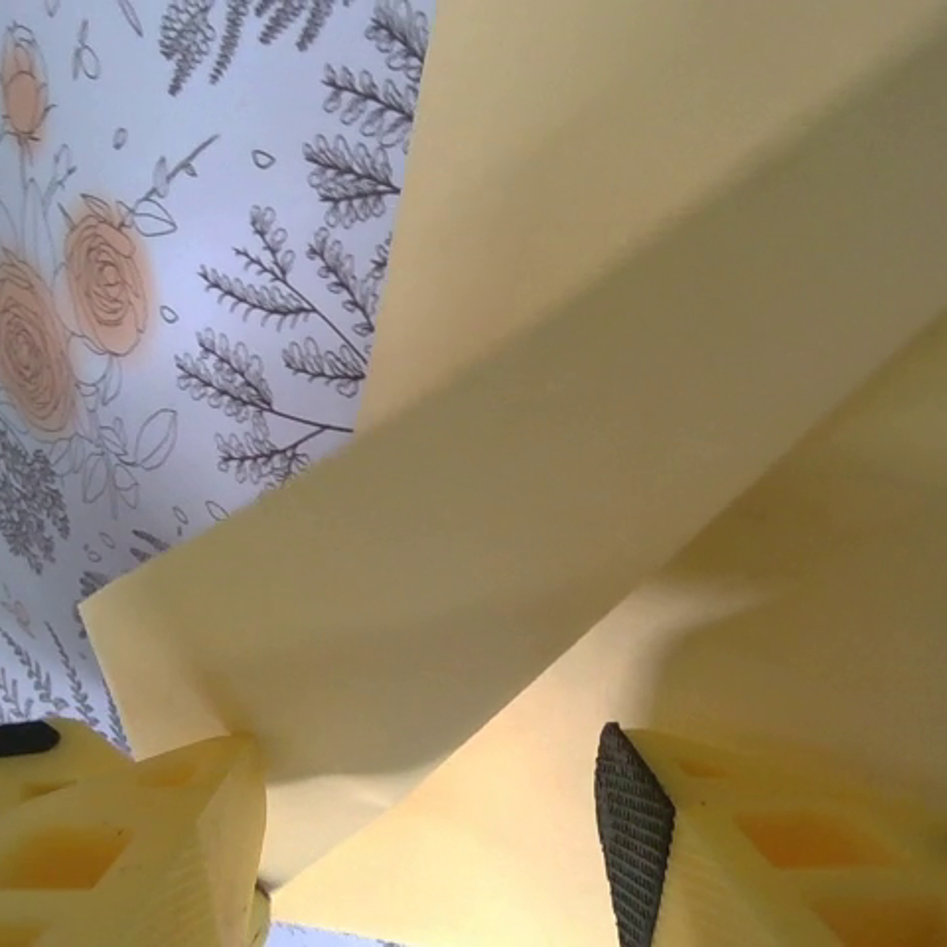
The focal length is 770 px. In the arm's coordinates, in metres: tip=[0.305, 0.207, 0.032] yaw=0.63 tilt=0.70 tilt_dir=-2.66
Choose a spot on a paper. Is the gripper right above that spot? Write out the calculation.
Paper: pixel (677, 296)
Spot straight below the gripper: (469, 737)
Error right in the picture: about 0.017 m
Error up in the picture: about 0.056 m
Picture right, in the arm's axes = (cos(yaw), sin(yaw)) = (cos(0.63), sin(0.63)) = (0.808, 0.589)
Picture up, in the arm's axes = (-sin(yaw), cos(yaw)) = (-0.589, 0.808)
Move = error right * picture right + error up * picture up = 0.017 * (0.808, 0.589) + 0.056 * (-0.589, 0.808) = (-0.019, 0.055) m
Goal = tip + move = (0.305, 0.207) + (-0.019, 0.055) = (0.286, 0.262) m
Length of the move = sqrt((-0.019)^2 + 0.055^2) = 0.058 m
Lined up (within 0.02 m)? 0.058 >= 0.02, so no
